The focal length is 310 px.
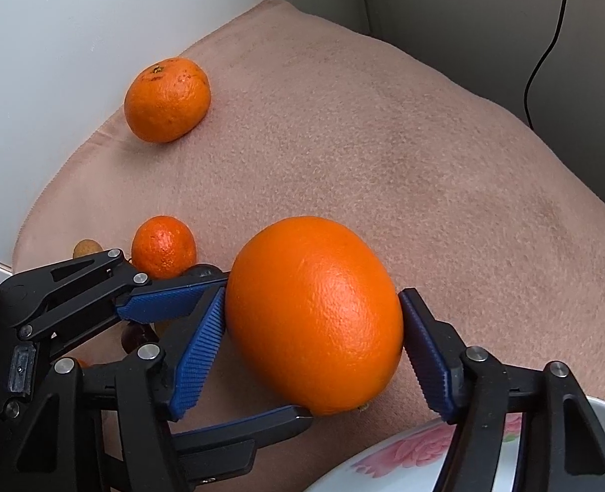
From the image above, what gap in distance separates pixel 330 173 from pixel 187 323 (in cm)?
11.2

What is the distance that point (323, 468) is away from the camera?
118 mm

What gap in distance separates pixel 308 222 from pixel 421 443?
0.302ft

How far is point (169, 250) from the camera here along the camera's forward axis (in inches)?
5.93

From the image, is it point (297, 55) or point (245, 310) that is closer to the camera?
point (245, 310)

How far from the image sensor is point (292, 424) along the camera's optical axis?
8.1 cm

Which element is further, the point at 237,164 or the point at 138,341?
the point at 237,164

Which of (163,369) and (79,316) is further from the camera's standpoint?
(79,316)

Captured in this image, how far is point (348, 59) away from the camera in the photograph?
0.191 meters

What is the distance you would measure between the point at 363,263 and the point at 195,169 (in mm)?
150

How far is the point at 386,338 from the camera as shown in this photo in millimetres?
90

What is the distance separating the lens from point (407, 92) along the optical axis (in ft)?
0.546

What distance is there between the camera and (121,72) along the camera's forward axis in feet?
0.754

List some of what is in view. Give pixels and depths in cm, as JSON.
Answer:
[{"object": "pink blanket", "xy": [456, 197], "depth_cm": 13.8}]

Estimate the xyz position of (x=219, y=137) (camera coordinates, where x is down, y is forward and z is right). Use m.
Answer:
(-0.076, 0.202, -0.059)

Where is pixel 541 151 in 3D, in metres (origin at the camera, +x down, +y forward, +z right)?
(-0.050, 0.130, 0.137)

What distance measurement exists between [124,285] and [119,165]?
0.558 feet

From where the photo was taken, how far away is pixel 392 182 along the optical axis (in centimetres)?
15.3
